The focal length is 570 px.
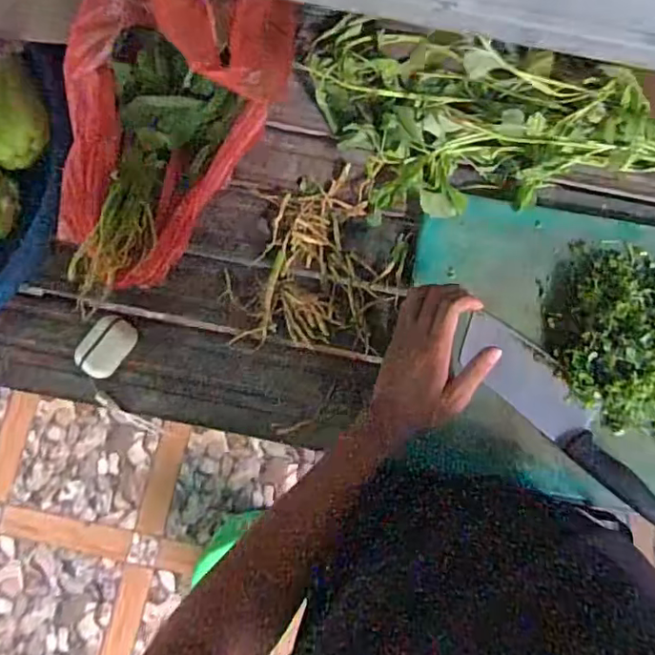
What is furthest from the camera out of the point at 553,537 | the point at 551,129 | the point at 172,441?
the point at 172,441

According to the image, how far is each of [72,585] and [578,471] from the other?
139.1cm

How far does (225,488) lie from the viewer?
1556mm

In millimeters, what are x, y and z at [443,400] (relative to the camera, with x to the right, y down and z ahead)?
(112, 64, 540)

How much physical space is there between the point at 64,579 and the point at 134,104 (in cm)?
137.2

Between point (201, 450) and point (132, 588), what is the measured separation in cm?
35.2

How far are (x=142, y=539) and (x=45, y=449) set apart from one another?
33.6 centimetres

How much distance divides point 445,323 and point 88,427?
1.285 metres

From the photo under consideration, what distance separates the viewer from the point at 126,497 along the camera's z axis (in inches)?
61.94

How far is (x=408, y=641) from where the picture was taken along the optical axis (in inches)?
20.39

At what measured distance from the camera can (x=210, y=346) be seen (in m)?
0.631

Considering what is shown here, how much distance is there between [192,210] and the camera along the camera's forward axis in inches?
23.79

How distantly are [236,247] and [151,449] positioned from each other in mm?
1061

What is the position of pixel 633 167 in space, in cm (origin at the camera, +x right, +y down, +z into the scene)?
(35.5, -18.6, 60.2)

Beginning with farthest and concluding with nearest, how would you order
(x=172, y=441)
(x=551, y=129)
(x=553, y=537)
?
(x=172, y=441), (x=551, y=129), (x=553, y=537)

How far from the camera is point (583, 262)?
0.589 metres

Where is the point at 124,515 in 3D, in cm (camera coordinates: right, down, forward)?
(-49.7, 44.9, 157.4)

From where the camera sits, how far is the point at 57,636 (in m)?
1.573

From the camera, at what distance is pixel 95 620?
1.567 metres

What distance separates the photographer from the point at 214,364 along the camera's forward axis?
63.3cm

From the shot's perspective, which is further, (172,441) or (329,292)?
(172,441)

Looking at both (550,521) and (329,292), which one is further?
(329,292)
